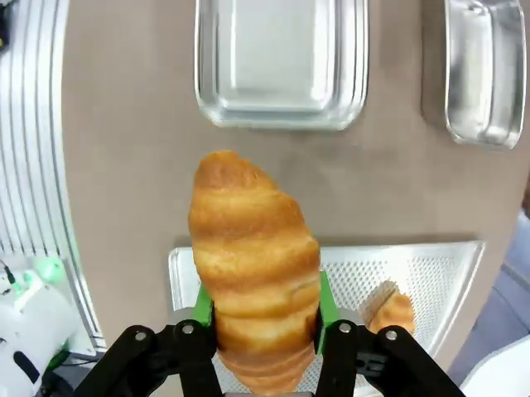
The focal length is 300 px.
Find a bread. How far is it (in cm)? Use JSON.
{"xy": [257, 251], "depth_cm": 10.4}
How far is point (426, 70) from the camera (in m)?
0.250
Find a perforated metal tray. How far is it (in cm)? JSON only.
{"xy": [435, 273], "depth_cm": 35.3}
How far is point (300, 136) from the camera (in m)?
0.273
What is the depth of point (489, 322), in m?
1.720
